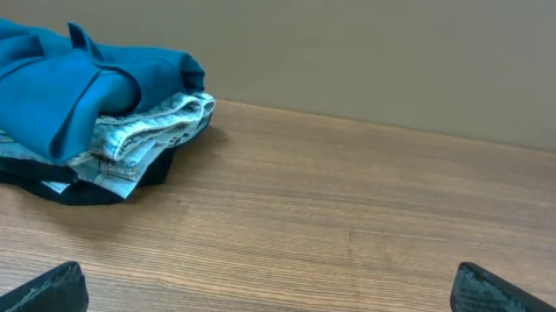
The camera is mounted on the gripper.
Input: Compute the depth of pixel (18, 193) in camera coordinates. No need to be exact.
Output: Pixel (18, 193) appears at a camera distance of 14 inches.
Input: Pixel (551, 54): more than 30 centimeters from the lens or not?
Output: Yes
